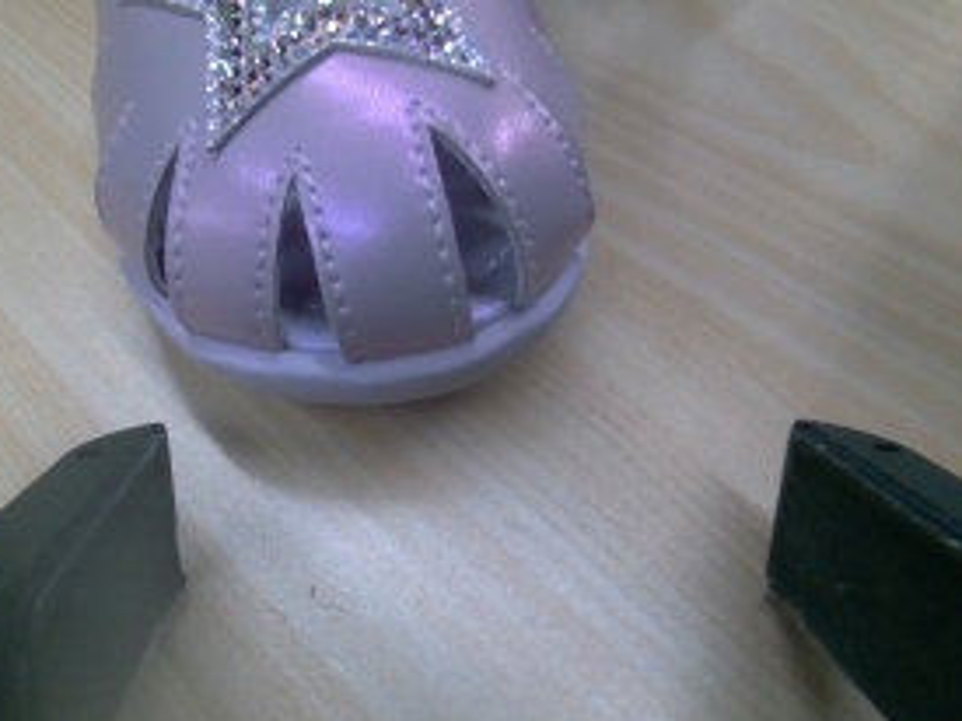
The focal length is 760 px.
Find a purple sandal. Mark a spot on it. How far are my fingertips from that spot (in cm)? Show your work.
Where the fingertips would meet: at (468, 463), depth ~ 11.2 cm
Purple sandal: at (344, 183), depth ~ 8.6 cm
Forward = object depth - fingertip depth = 8.6 - 11.2 = -2.6 cm
Right of the fingertips ~ -1.6 cm
Down from the fingertips ~ -3.3 cm
Straight-line distance = sqrt(forward**2 + right**2 + down**2) = sqrt((-2.6)**2 + (-1.6)**2 + (-3.3)**2) = 4.5 cm
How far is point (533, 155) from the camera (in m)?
0.091
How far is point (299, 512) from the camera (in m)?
0.108
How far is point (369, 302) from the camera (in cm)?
8.9
